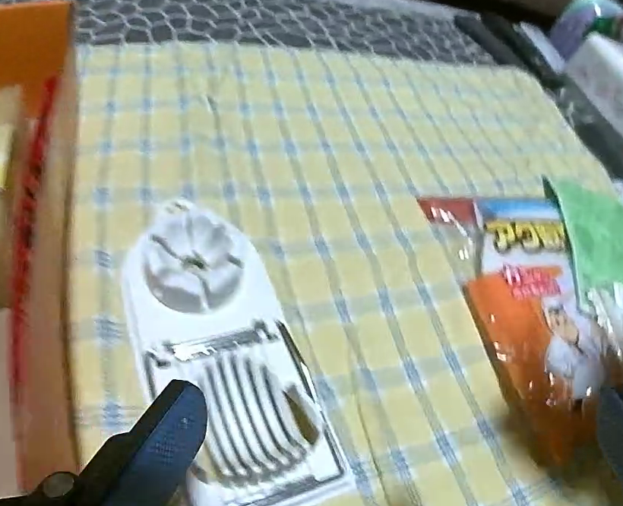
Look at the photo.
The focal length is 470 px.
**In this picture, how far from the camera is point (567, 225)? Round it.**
34 centimetres

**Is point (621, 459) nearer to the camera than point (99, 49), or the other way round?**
point (621, 459)

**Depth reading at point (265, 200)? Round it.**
31 centimetres

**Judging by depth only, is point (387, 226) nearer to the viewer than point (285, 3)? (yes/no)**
yes

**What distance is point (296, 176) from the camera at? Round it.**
33 centimetres

